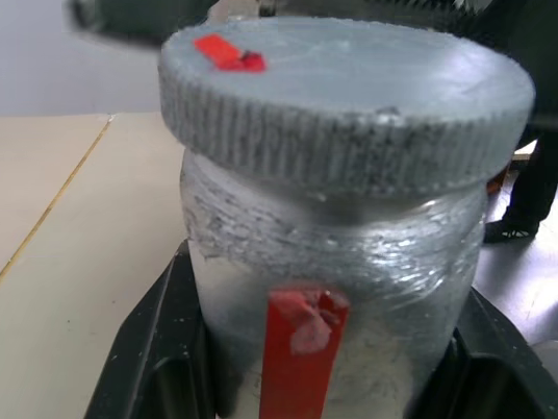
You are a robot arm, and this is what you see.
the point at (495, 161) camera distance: 5 cm
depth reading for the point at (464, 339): 6 cm
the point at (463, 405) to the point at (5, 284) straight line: 35 cm
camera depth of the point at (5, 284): 31 cm
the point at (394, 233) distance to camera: 5 cm
